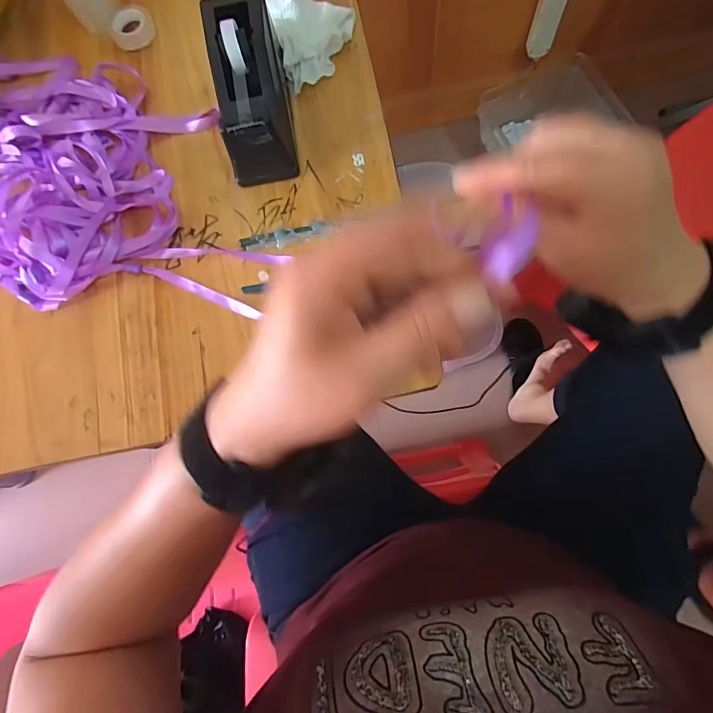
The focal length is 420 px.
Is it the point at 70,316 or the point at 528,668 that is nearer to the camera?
the point at 528,668

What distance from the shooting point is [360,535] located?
48.1 centimetres

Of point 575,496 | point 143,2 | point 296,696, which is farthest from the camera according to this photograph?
point 575,496

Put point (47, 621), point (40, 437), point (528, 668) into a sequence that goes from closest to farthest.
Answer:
point (528, 668) → point (47, 621) → point (40, 437)

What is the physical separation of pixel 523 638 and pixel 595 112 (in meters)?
1.335

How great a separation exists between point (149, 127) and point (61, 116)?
8.6cm

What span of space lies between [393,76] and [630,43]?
62.3 centimetres

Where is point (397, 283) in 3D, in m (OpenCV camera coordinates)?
(0.016, -0.028, 0.161)

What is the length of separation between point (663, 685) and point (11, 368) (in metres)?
0.523

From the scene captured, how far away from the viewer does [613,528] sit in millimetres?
545

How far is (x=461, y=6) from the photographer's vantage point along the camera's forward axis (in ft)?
2.987

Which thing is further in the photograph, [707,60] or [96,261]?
[707,60]

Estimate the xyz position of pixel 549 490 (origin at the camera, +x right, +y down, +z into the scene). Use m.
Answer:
(0.295, 0.204, 0.616)

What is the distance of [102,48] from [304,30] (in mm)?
227

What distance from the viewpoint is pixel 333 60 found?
43.1cm

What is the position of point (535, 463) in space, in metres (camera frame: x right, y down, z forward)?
(0.279, 0.166, 0.633)

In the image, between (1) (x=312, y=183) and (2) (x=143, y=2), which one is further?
(2) (x=143, y=2)

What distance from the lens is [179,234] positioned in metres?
0.403

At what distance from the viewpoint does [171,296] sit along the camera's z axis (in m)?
0.389

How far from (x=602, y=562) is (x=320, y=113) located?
649 millimetres

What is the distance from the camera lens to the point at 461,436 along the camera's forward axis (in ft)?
3.452

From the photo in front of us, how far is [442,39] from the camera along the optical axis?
0.986 m

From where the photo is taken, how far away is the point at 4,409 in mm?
382
